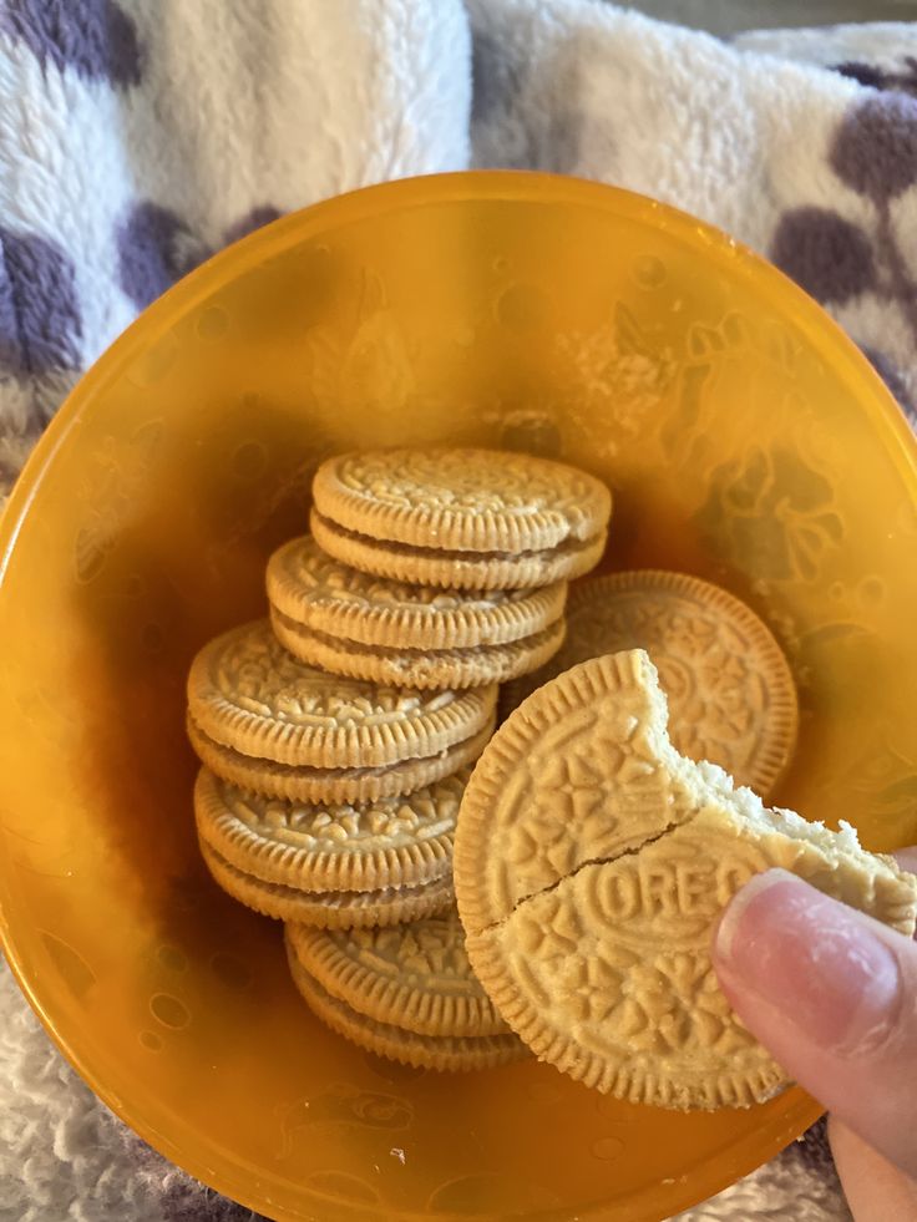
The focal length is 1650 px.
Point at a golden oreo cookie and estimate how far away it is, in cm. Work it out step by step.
Pixel: (318, 709)
Edge pixels: (188, 686), (480, 729)
Apparent size = √((480 - 188)² + (729 - 686)²) = 295 px
Physical size ≈ 4.3 cm
Distance = focal length × physical size / apparent size = 1650 × 4.3 / 295 = 24.1 cm
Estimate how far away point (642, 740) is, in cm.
19.5
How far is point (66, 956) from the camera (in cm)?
22.0
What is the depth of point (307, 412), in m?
0.259
